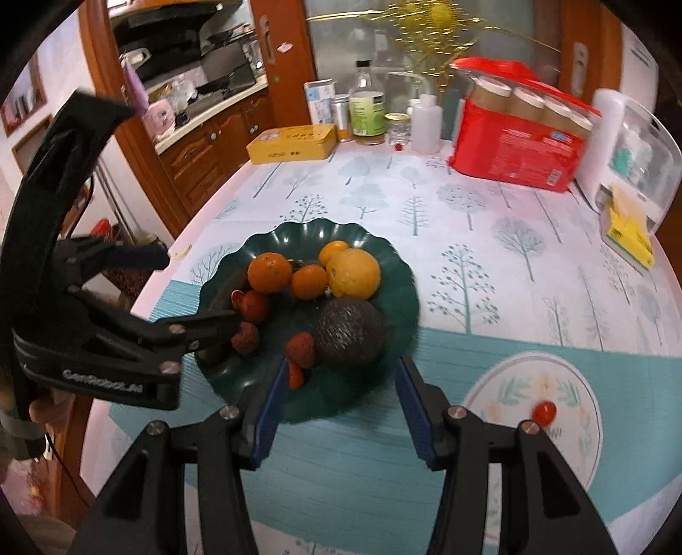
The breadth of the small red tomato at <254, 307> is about 3.2 centimetres.
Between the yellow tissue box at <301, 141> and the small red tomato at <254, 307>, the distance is 37.4 centimetres.
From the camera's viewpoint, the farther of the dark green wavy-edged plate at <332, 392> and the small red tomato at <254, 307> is the small red tomato.
